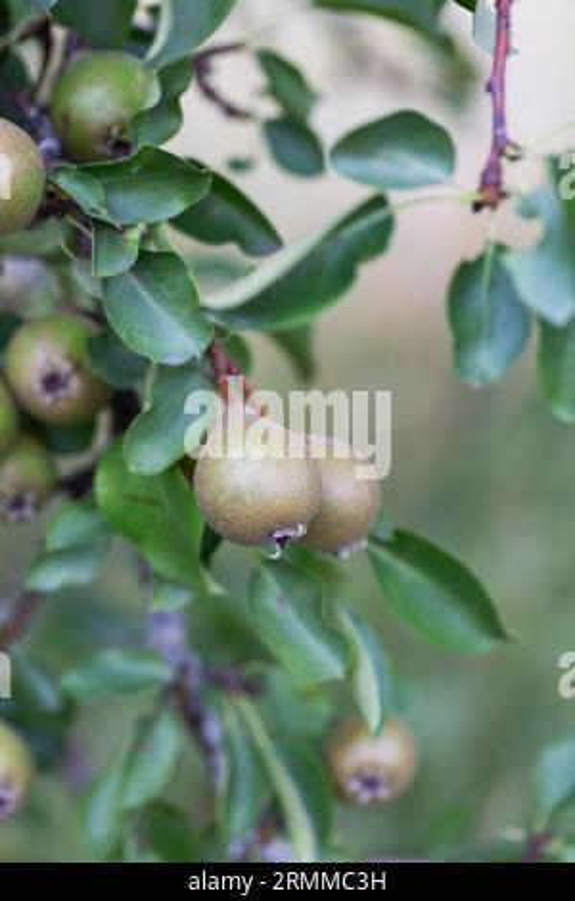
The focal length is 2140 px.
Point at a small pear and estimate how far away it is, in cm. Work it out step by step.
Position in the image: (255, 484)
Opposite edges: (217, 426), (296, 539)
Size in pixels = sqrt((296 - 217)^2 + (539 - 426)^2) = 138 px
Real size ≈ 3.6 cm
Depth = focal length * real size / size in pixels = 2140 * 3.6 / 138 = 55.8 cm
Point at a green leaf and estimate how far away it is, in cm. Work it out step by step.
Position in the image: (305, 273)
Opposite edges: (225, 324), (391, 217)
Size in pixels = sqrt((391 - 225)^2 + (324 - 217)^2) = 197 px
Real size ≈ 6.1 cm
Depth = focal length * real size / size in pixels = 2140 * 6.1 / 197 = 66.3 cm
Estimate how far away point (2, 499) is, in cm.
68.4
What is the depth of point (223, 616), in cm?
82.2
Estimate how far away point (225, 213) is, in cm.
64.2
